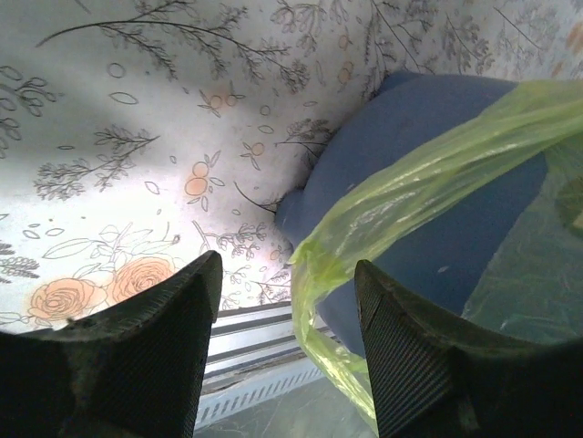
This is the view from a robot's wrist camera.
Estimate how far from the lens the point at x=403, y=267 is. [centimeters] 16.1 cm.
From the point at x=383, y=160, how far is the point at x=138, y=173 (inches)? 5.0 in.
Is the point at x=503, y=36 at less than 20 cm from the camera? No.
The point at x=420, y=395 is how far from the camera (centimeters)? 7.2 cm.
